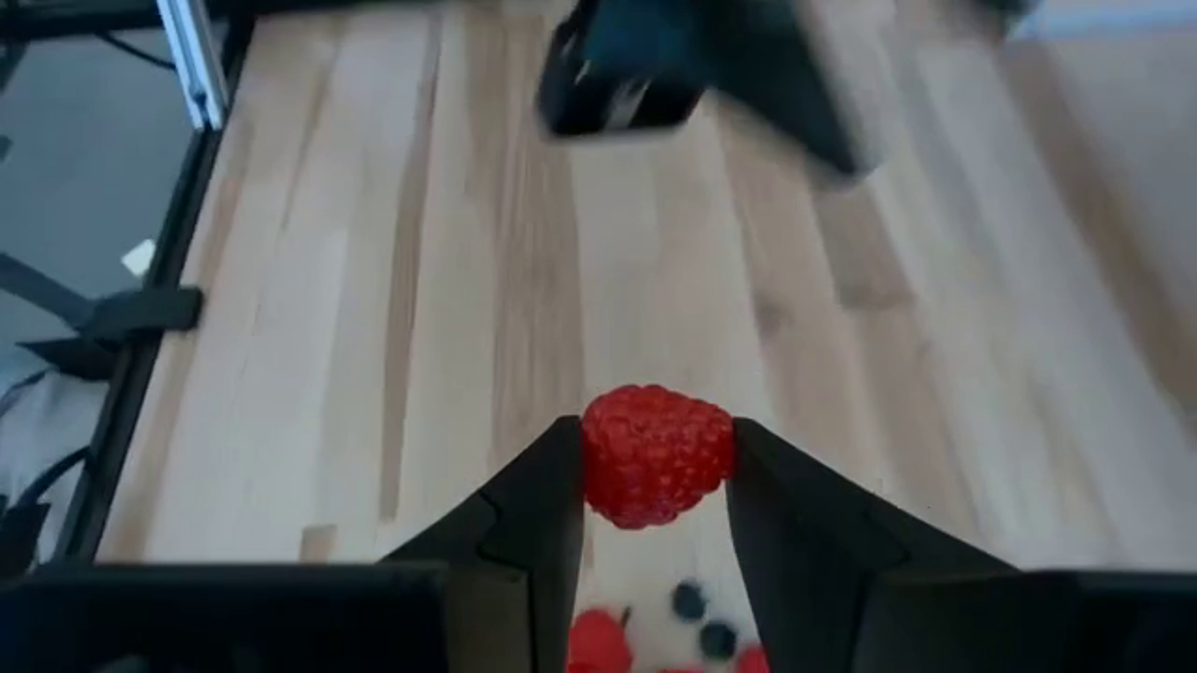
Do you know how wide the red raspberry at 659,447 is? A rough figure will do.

I'd estimate 0.02 meters.

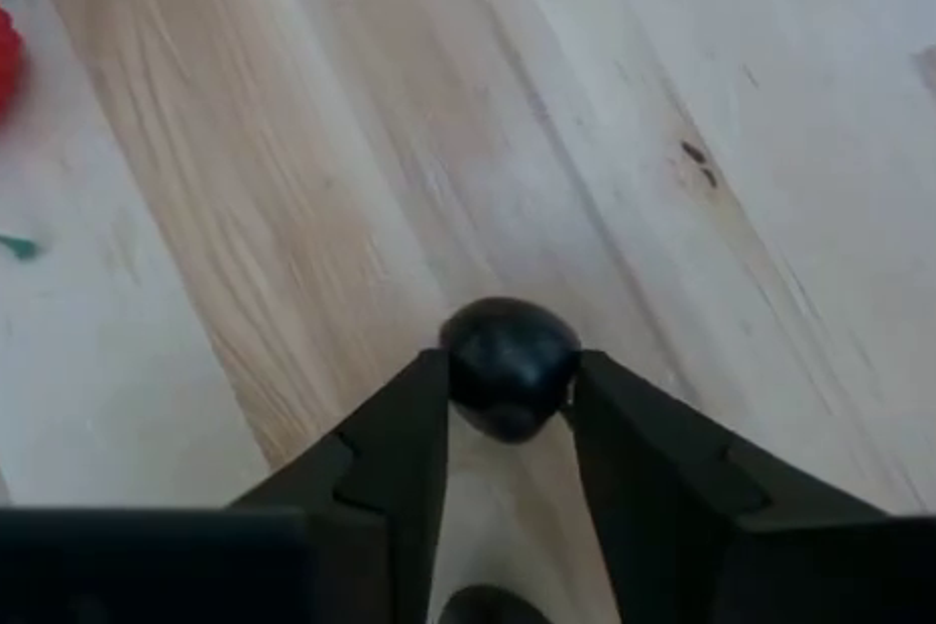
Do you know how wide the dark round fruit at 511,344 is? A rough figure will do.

I'd estimate 0.02 meters.

